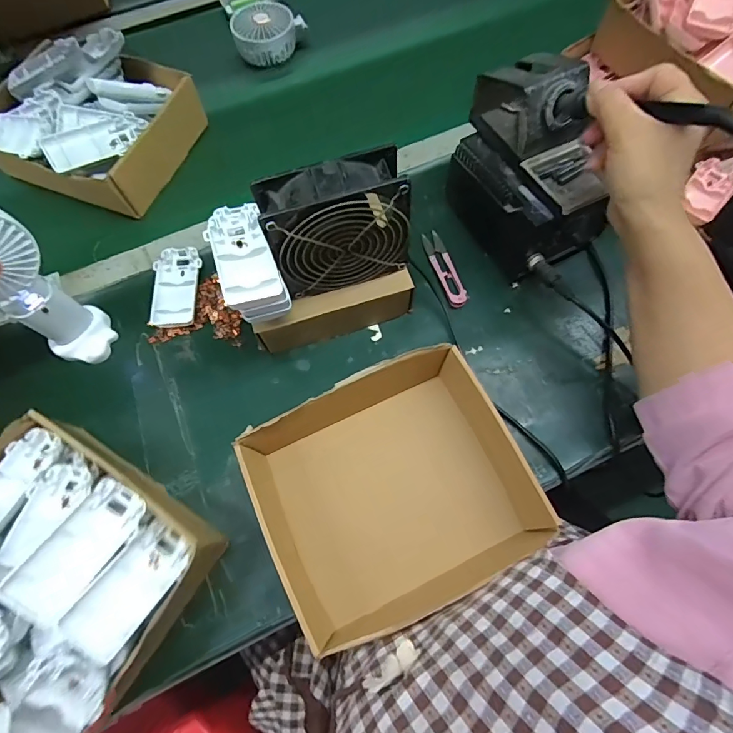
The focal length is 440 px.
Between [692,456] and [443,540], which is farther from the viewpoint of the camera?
[443,540]

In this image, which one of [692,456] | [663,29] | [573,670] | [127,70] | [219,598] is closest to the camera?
[573,670]

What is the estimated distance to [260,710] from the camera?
1.532 ft

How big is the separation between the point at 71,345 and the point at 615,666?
530mm

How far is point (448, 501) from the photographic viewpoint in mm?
423

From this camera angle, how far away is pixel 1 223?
335mm

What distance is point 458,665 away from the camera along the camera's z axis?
25.4 cm

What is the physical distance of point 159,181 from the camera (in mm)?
550

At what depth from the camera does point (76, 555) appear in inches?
12.68

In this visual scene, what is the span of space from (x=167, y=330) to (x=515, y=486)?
0.39 meters

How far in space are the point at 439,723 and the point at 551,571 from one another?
0.348ft

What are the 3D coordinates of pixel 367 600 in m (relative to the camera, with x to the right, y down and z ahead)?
(0.001, 0.207, 0.387)

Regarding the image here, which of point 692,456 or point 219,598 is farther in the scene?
point 219,598

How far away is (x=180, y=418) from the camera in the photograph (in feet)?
1.45

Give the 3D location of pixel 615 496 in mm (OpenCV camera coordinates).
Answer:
(317, 166, 556)

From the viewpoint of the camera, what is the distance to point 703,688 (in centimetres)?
18.3

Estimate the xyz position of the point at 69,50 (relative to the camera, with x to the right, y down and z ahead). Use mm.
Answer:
(-358, -380, 526)

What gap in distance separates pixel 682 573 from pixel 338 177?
331 mm

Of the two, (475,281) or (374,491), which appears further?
(475,281)

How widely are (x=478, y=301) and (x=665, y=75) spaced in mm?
235

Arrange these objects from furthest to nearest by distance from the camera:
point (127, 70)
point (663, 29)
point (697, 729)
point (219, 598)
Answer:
point (127, 70), point (663, 29), point (219, 598), point (697, 729)

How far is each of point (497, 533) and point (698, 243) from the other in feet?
0.94

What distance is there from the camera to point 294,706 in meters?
0.44
